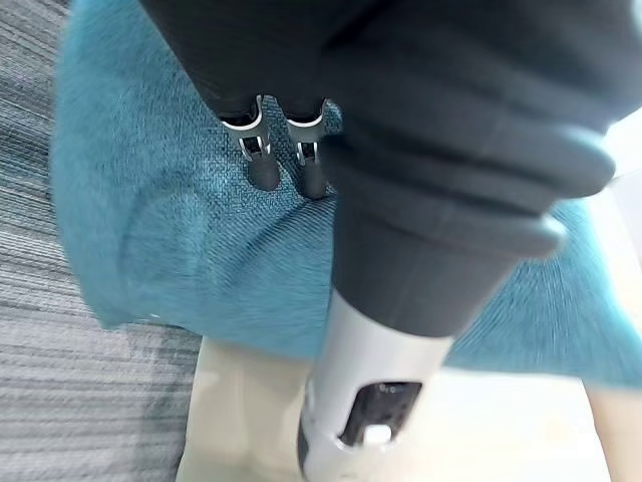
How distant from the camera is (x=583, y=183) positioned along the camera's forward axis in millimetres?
52

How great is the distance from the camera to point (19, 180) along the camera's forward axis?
0.471m

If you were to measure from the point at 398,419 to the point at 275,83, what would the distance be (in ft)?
0.273

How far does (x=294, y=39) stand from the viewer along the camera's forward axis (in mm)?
58

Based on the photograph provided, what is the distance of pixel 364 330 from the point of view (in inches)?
2.54

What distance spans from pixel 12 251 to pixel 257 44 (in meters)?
0.599

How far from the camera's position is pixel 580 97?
0.046m

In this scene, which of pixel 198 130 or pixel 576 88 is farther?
pixel 198 130

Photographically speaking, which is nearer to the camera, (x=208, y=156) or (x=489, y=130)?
(x=489, y=130)

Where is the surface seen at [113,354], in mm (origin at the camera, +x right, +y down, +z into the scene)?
(-358, 160, 527)

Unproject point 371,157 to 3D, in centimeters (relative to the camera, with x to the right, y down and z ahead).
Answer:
(0.7, -1.8, 5.4)

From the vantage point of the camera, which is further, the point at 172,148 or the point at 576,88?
the point at 172,148

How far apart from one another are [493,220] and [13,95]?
0.706 m

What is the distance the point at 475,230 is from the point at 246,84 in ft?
0.218

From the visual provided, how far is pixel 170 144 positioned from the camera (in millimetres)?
161

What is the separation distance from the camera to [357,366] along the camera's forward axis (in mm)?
68

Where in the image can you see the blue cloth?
(150, 231)

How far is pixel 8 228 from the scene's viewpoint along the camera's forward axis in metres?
0.457
